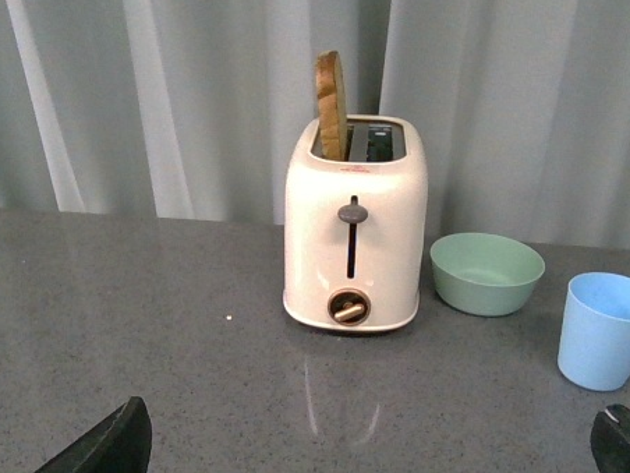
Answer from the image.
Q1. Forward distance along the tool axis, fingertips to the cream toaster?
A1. 34.7 cm

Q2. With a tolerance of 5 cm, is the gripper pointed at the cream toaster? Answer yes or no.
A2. no

